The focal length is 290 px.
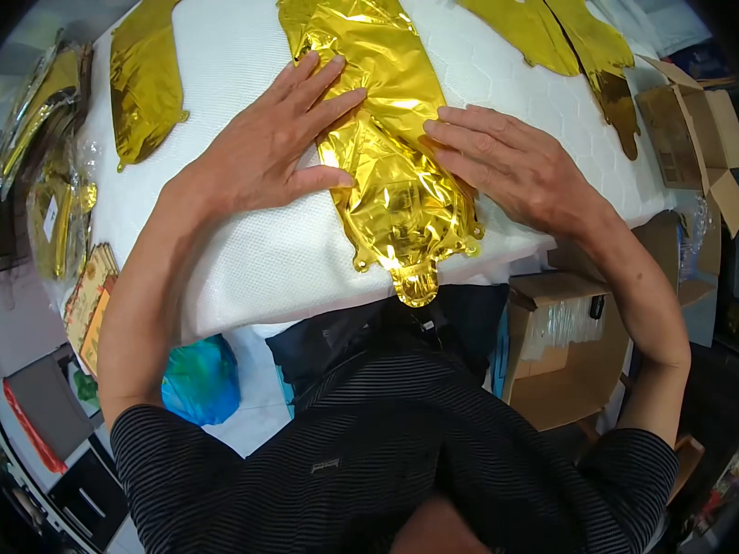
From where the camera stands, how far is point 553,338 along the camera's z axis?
2.596 feet

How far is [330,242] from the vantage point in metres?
0.26

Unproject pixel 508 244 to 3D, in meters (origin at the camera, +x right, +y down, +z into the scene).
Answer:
(0.141, -0.034, 0.264)

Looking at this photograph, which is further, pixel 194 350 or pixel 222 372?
pixel 222 372

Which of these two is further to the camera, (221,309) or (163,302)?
(221,309)

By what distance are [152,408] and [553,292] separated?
804mm

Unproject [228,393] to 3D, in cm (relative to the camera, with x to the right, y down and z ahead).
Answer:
(-50.3, 40.9, 86.2)

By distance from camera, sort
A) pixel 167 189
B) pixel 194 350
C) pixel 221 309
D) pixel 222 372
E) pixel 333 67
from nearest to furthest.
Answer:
pixel 167 189 → pixel 333 67 → pixel 221 309 → pixel 194 350 → pixel 222 372

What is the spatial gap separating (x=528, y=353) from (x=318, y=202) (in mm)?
848

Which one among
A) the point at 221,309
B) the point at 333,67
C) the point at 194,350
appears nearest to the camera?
the point at 333,67

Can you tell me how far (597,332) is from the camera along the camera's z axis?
2.487 ft

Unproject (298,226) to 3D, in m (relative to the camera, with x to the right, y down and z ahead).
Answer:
(-0.066, -0.047, 0.256)

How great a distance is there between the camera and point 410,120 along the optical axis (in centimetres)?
23.7

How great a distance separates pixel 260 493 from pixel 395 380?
217 millimetres

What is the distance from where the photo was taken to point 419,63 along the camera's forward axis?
0.22 m

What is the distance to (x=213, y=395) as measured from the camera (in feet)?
2.46

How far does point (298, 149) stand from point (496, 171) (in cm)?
15.8

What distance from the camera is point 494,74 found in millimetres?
230

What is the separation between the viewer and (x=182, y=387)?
0.66m

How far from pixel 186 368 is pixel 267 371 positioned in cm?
35.1

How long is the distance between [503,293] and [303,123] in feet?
1.40

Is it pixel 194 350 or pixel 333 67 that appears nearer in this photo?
pixel 333 67

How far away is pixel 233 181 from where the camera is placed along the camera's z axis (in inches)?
7.62
